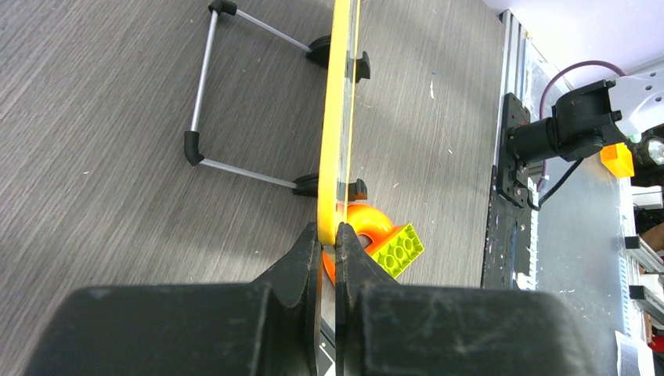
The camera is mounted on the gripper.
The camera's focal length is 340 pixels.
- From the wrist camera view, is the lime-green studded brick on the gripper's left side?
[a] Yes
[b] No
- b
- what's the forward distance to the lime-green studded brick from the fingertips along the gripper's axis
[a] 5.6 cm
[b] 8.6 cm
[c] 3.7 cm
- b
